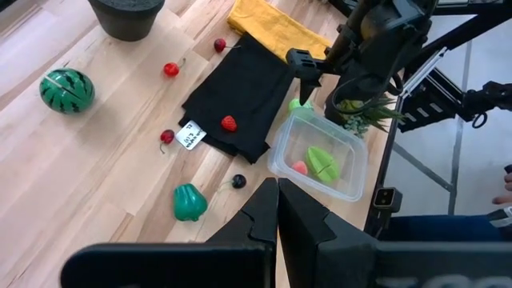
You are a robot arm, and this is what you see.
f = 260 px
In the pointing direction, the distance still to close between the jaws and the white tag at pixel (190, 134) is thirty-two centimetres.
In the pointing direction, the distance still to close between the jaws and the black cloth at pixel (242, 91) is forty-one centimetres.
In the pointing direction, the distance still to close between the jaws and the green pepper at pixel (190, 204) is twenty-three centimetres.
